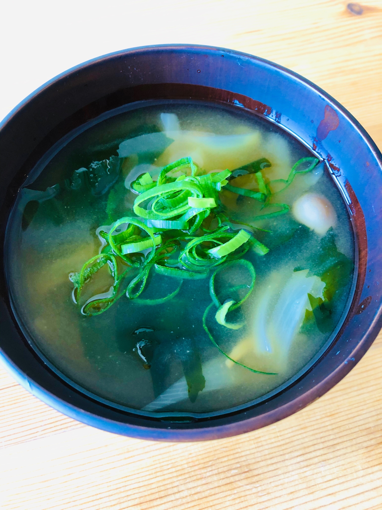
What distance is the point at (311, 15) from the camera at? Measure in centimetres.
19 centimetres
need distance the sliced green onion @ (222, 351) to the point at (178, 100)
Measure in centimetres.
8 centimetres
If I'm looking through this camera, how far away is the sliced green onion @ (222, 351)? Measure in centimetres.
15 centimetres
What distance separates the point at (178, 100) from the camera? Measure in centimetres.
17 centimetres
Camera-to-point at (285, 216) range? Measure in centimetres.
16 centimetres
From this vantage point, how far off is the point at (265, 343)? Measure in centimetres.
15 centimetres
